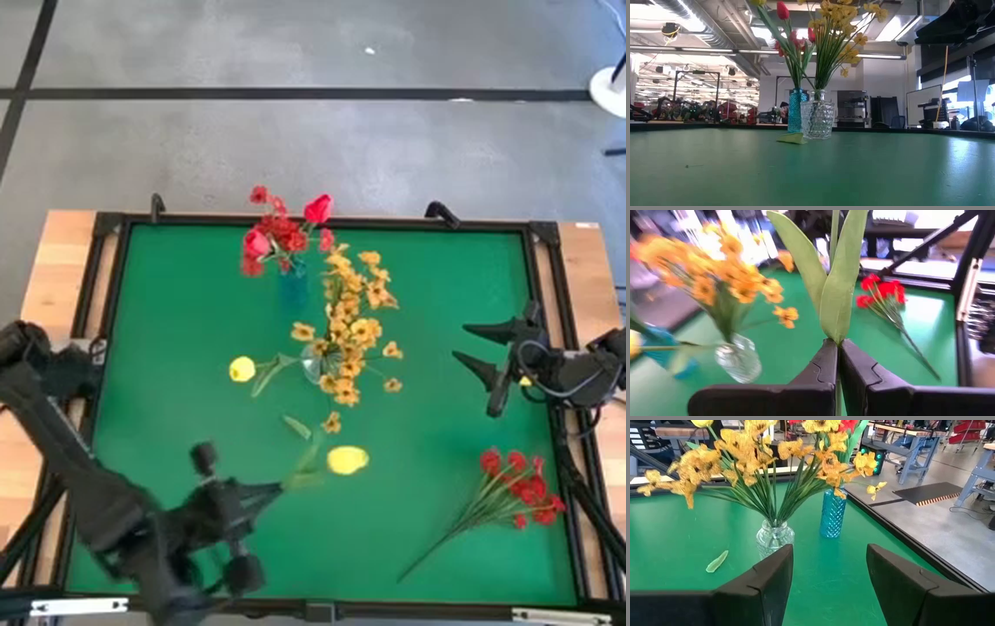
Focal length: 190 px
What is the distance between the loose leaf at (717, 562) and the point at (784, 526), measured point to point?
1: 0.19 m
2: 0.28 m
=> 1: 0.19 m
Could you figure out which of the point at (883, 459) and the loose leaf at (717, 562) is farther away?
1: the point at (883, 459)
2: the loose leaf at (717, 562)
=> 1: the point at (883, 459)
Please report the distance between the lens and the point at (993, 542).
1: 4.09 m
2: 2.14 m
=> 2: 2.14 m
